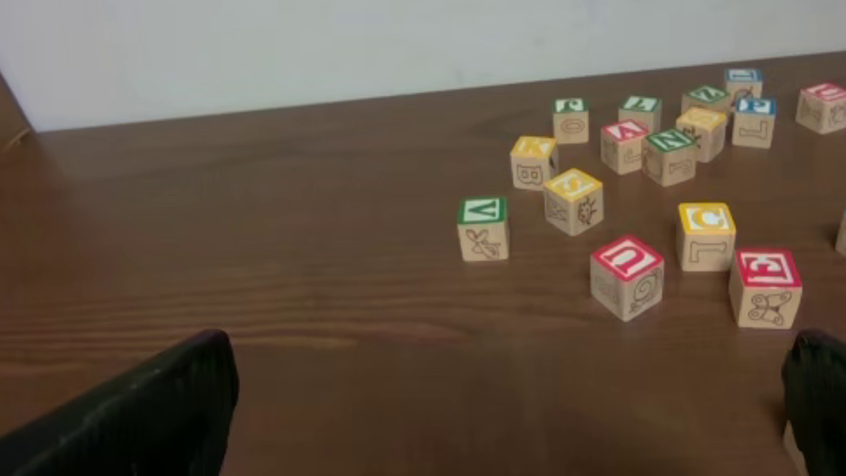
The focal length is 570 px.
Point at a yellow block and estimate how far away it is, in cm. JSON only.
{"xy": [705, 216], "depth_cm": 34.0}
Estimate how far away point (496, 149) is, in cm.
49.8
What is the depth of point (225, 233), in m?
0.428
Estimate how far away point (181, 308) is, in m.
0.361
